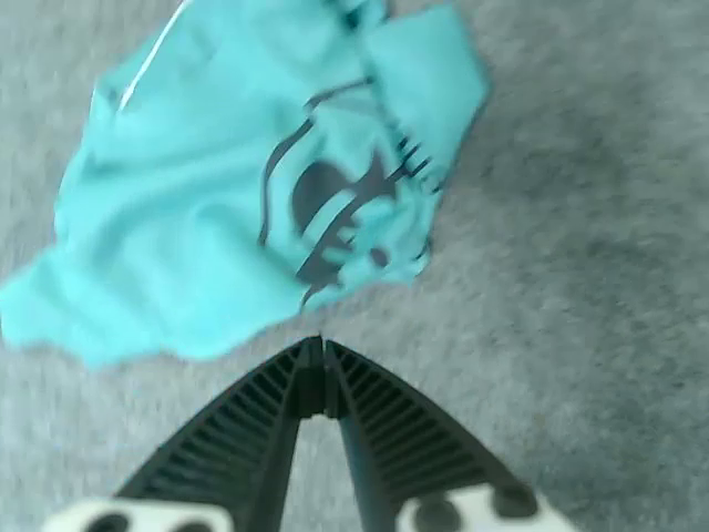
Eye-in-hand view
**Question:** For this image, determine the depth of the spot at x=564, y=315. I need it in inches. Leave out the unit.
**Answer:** 9.9

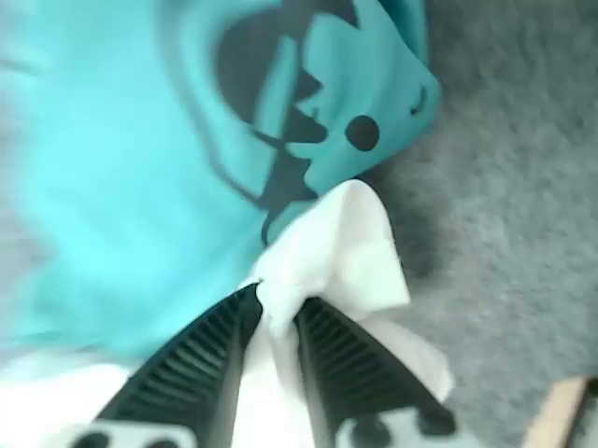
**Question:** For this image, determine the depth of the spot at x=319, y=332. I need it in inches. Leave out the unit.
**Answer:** 4.3

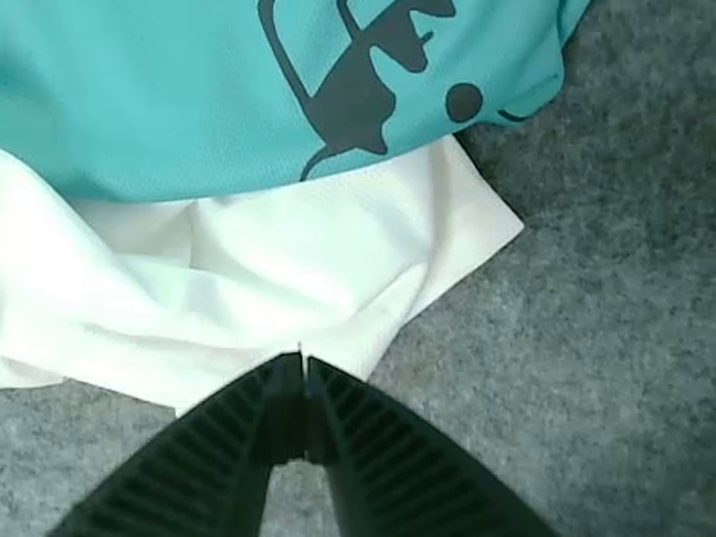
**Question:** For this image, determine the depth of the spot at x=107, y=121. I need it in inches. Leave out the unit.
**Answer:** 6.8

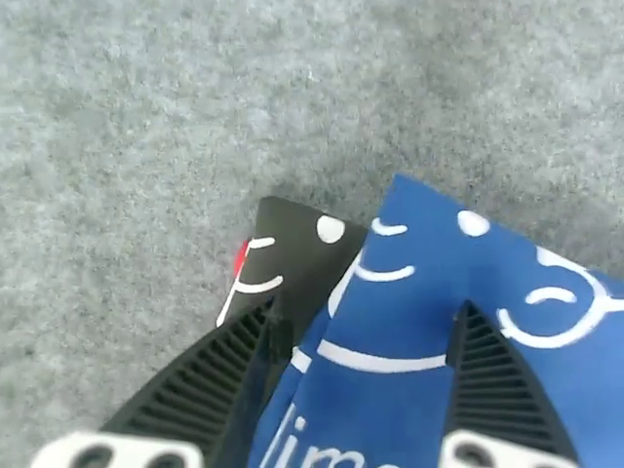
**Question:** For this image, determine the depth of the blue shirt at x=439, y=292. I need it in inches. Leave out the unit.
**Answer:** 5.1

